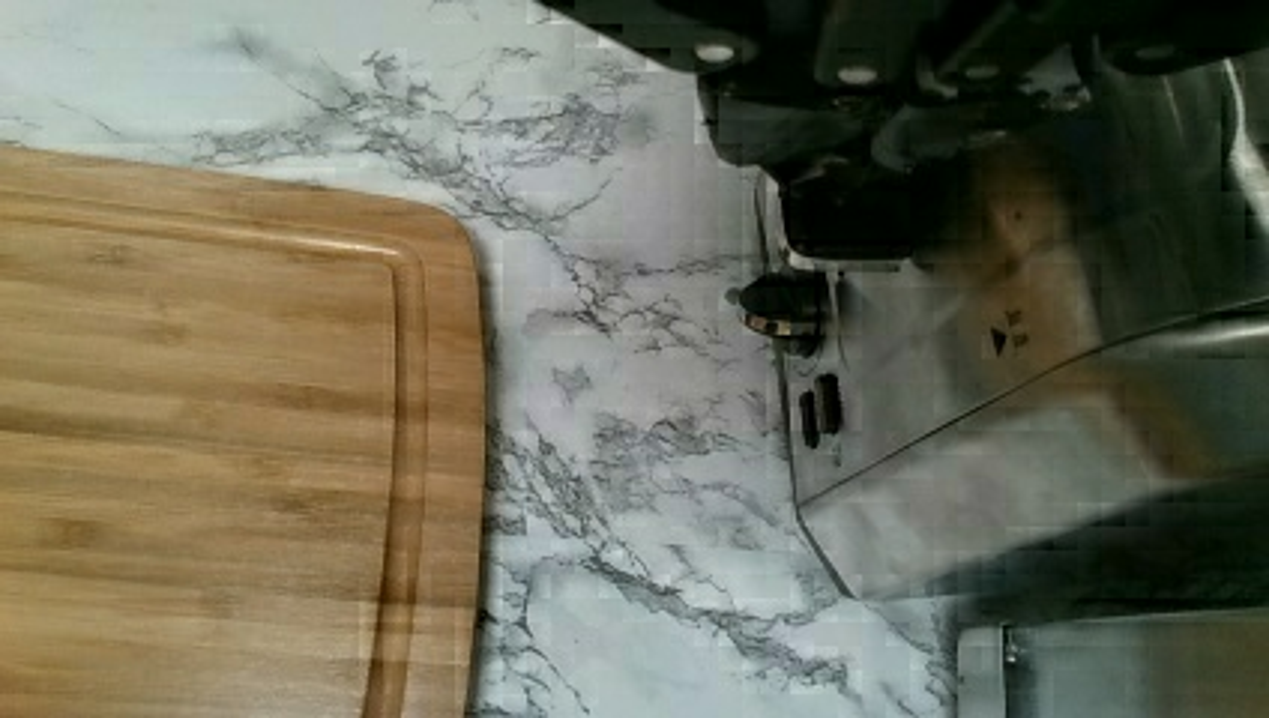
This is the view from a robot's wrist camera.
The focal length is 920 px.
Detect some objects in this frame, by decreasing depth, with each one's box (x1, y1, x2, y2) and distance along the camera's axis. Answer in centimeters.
wooden cutting board: [0, 150, 485, 718]; 26.4 cm
metallic appliance: [958, 610, 1269, 718]; 19.0 cm
silver toaster: [787, 54, 1269, 598]; 15.6 cm

